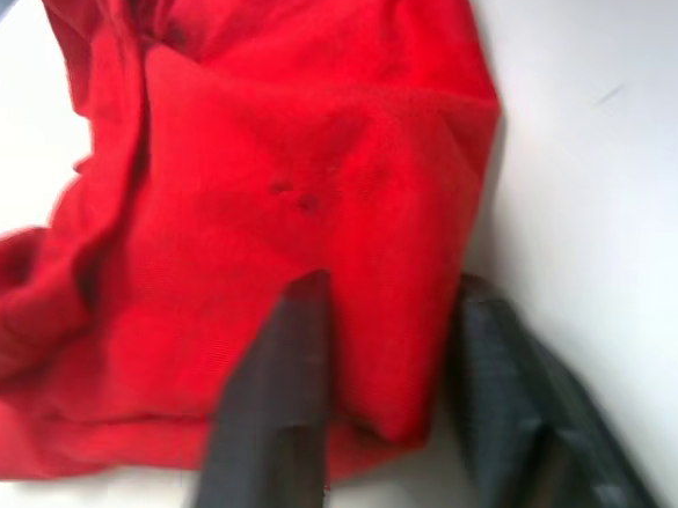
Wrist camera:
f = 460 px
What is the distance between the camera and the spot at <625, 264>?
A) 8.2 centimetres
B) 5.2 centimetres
A) 8.2 centimetres
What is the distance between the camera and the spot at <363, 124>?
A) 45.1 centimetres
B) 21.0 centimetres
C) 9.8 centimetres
C) 9.8 centimetres
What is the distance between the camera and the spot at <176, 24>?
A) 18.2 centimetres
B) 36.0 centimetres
A) 18.2 centimetres
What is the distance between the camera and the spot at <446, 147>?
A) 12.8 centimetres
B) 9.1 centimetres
B) 9.1 centimetres
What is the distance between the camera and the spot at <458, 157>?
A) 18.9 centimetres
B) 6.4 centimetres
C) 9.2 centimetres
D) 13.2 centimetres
C) 9.2 centimetres
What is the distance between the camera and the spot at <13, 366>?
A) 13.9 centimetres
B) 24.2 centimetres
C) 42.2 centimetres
A) 13.9 centimetres
